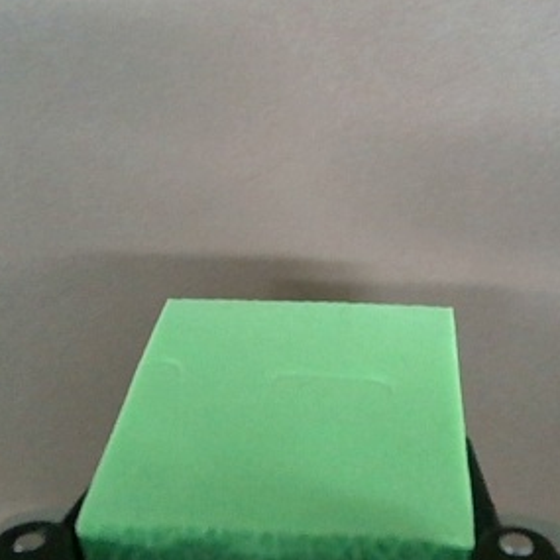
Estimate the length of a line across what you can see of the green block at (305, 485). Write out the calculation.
Physical span ≈ 5.8 cm
Endpoints: (91, 485), (468, 485)
Span in the image = 468 - 91 = 377 px
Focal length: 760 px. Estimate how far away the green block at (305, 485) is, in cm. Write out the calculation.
Depth = focal length * physical span / span in the image = 760 * 5.8 / 377 = 11.7 cm
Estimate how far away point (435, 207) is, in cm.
19.9
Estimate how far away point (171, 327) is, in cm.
15.3
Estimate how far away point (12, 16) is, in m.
0.19
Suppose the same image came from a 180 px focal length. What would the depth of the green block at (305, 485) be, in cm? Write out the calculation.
Depth = focal length * physical span / span in the image = 180 * 5.8 / 377 = 2.8 cm
